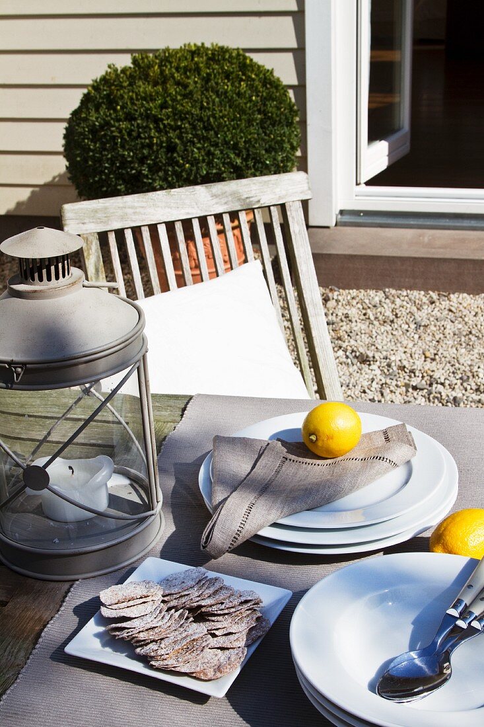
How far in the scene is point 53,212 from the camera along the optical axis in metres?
4.39

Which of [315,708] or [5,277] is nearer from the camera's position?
[315,708]

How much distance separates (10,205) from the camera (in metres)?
4.47

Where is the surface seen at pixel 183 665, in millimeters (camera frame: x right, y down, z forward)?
(-58, 297, 724)

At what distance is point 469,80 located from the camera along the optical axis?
9398 millimetres

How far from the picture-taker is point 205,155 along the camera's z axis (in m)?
3.23

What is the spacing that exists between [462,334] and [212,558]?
106 inches

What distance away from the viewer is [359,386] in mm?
3104

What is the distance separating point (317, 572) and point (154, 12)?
11.7 ft

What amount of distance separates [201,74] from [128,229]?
1.73m

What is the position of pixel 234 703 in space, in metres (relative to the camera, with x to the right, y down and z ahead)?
(-0.01, 0.33, 0.72)

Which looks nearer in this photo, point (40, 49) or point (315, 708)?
point (315, 708)

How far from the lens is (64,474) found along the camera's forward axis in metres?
0.93

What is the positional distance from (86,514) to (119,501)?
6 cm

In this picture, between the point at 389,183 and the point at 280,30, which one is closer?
the point at 280,30

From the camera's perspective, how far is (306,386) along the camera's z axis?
76.7 inches

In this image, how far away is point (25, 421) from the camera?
96cm

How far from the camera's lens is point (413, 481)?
1.03 metres

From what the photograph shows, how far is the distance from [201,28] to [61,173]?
3.81 ft

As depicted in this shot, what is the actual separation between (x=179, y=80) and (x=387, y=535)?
278 centimetres

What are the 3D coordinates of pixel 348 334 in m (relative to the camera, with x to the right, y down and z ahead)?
(0.50, -0.13, 3.46)

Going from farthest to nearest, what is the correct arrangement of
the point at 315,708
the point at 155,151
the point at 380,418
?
the point at 155,151 > the point at 380,418 > the point at 315,708

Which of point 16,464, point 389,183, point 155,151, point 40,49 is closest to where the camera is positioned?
point 16,464
